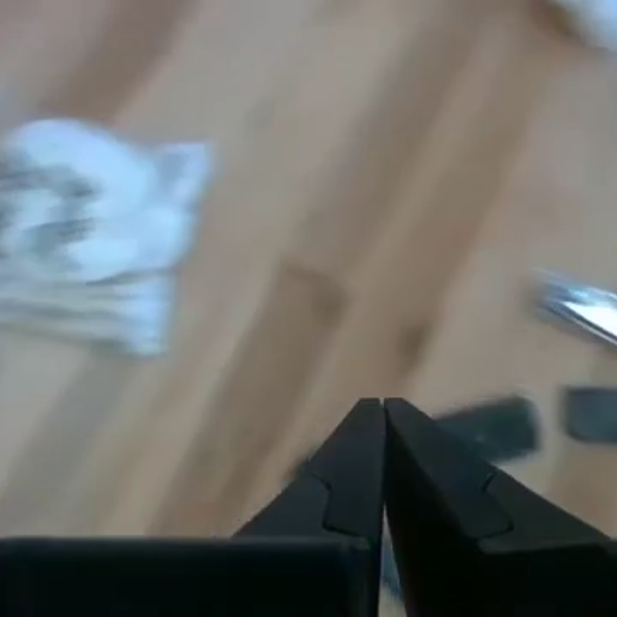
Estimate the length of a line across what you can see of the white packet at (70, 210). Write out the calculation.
Real size ≈ 8.3 cm
Endpoints: (48, 331), (87, 124)
Apparent size = √((87 - 48)² + (331 - 124)²) = 211 px
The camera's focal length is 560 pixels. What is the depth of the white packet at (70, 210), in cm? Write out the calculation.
Depth = focal length × real size / apparent size = 560 × 8.3 / 211 = 22.0 cm
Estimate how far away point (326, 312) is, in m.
0.26
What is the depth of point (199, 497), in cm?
22.8
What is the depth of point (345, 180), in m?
0.27
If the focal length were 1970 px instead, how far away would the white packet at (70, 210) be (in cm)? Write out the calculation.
Depth = focal length × real size / apparent size = 1970 × 8.3 / 211 = 77.5 cm
